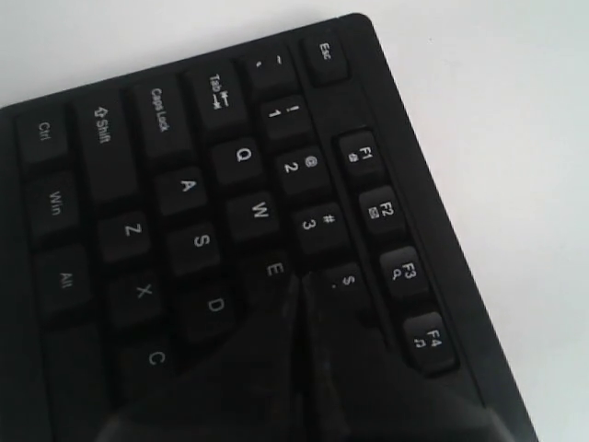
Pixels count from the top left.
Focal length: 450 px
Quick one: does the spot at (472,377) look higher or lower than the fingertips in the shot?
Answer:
lower
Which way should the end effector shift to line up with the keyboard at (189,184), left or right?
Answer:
left
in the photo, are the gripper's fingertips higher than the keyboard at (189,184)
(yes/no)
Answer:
no
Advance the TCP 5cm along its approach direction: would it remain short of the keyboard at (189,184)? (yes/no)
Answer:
no
